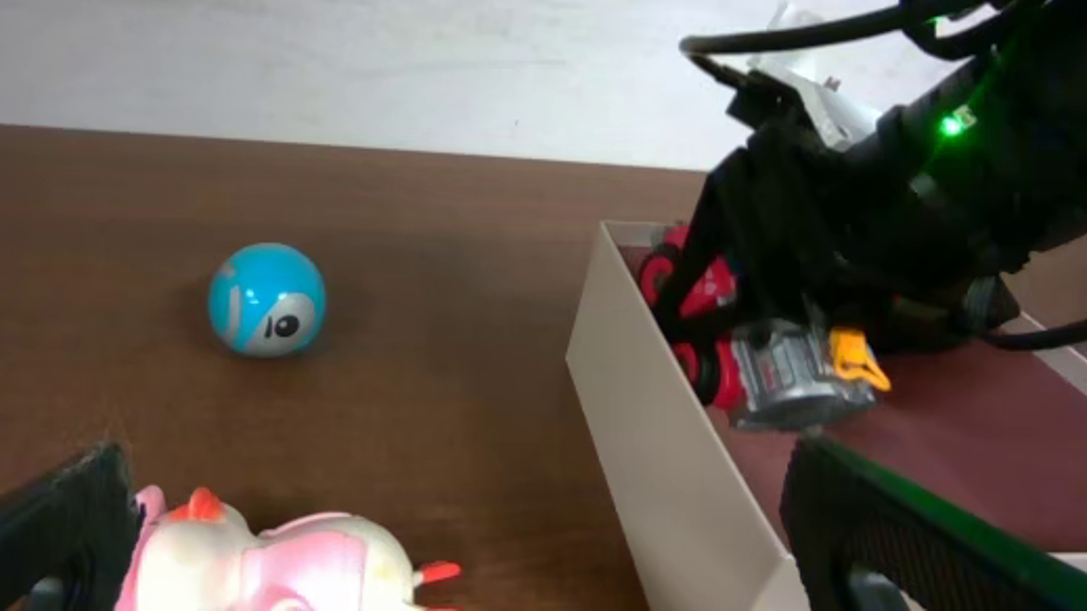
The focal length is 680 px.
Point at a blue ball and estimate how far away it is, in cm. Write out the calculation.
Location: (267, 287)
Endpoints: (210, 299), (323, 299)
Size in the image = 323 - 210 = 113 px
Physical size ≈ 5.5 cm
Distance = focal length × physical size / size in the image = 680 × 5.5 / 113 = 33.1 cm
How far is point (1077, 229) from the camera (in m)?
0.195
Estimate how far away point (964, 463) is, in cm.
34.0
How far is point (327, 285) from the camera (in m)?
0.427
